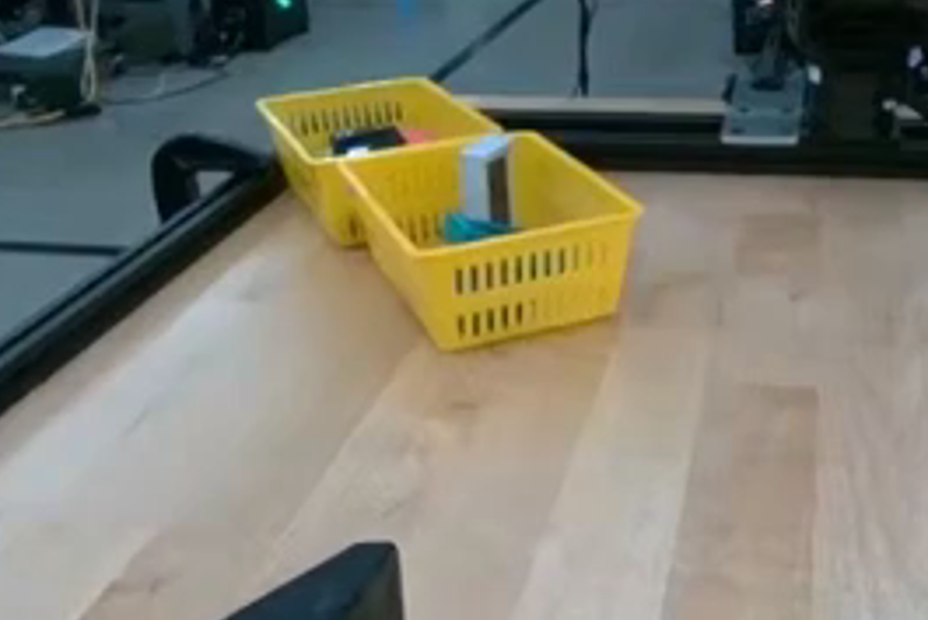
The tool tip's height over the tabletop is 6.9 inches.
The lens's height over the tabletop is 9.8 inches.
